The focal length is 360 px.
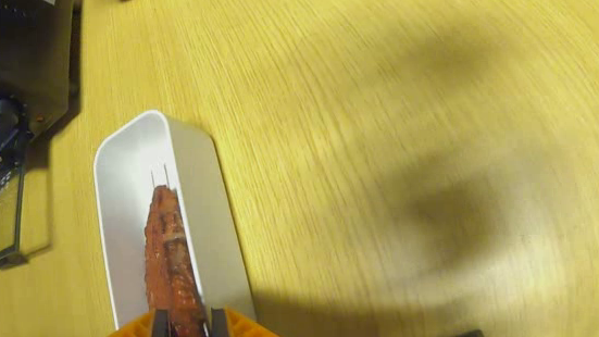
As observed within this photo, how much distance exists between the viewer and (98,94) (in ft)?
1.006

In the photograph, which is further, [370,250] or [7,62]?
[7,62]

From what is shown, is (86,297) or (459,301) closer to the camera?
(459,301)

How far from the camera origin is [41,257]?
11.99 inches

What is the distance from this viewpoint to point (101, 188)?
19.8cm

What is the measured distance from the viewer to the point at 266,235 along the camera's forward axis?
0.205 metres

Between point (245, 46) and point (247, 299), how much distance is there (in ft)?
0.628

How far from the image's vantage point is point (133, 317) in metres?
0.174

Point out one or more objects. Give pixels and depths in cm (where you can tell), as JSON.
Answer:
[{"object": "reddish-brown meat skewer", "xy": [174, 286]}, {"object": "wooden table", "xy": [403, 90], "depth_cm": 18.8}, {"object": "long white tray", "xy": [190, 179], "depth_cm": 18.5}]

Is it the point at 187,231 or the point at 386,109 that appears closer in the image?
the point at 187,231

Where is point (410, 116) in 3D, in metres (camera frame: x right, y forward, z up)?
(0.061, 0.184, 0.031)

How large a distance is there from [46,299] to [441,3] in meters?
0.466

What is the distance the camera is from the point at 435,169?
0.174m

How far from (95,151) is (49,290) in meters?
0.187

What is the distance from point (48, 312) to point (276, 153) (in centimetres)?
32.1

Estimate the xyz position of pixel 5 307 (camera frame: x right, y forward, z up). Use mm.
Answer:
(-389, 334, -233)

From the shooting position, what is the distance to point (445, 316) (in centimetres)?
15.6

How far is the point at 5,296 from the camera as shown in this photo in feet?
1.103
